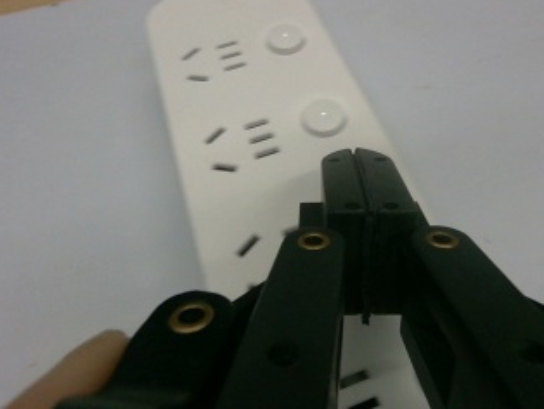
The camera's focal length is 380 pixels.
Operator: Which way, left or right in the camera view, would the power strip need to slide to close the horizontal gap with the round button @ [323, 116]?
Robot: right
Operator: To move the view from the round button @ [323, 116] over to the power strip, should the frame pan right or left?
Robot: left
